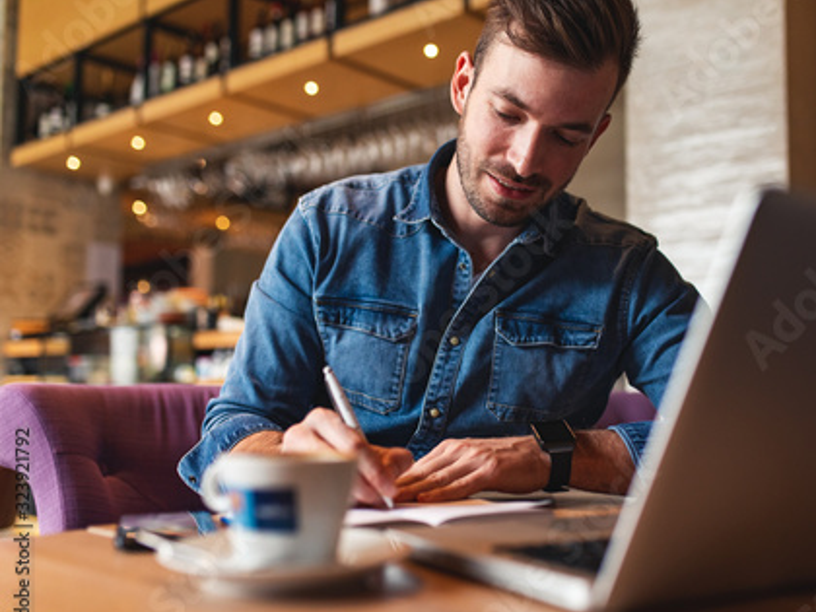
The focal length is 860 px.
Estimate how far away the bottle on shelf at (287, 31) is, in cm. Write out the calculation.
Endpoints: (286, 16), (286, 49)
Real size ≈ 16.5 cm
Apparent size = 49 − 16 = 33 px
Distance = focal length × real size / apparent size = 860 × 16.5 / 33 = 430.0 cm
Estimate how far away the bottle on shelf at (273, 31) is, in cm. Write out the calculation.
Endpoints: (275, 3), (268, 55)
Real size ≈ 27.6 cm
Apparent size = √((275 − 268)² + (55 − 3)²) = 52 px
Distance = focal length × real size / apparent size = 860 × 27.6 / 52 = 456.5 cm
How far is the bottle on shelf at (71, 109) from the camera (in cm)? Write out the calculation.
Endpoints: (72, 84), (70, 127)
Real size ≈ 29.5 cm
Apparent size = √((72 − 70)² + (127 − 84)²) = 43 px
Distance = focal length × real size / apparent size = 860 × 29.5 / 43 = 590.0 cm
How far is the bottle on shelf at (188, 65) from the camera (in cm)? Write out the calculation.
Endpoints: (187, 39), (186, 85)
Real size ≈ 27.1 cm
Apparent size = √((187 − 186)² + (85 − 39)²) = 46 px
Distance = focal length × real size / apparent size = 860 × 27.1 / 46 = 506.7 cm
